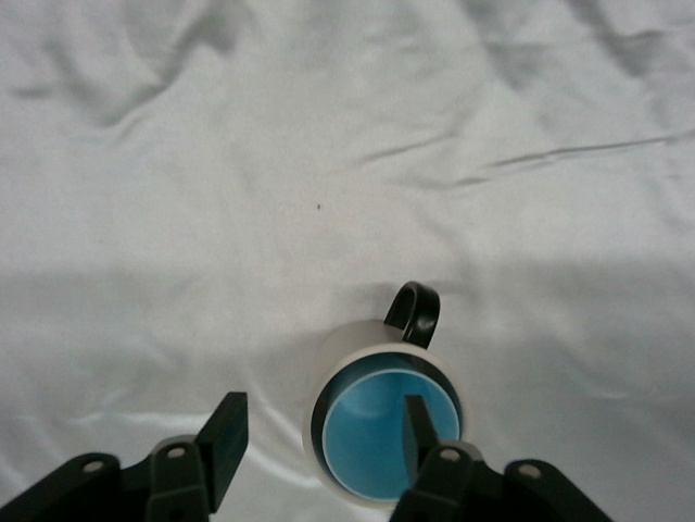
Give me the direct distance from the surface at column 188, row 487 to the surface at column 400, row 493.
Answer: 5.3 inches or so.
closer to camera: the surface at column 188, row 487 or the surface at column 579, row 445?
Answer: Pretty sure it's the surface at column 188, row 487.
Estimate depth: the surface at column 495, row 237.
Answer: Its depth is about 12.2 inches.
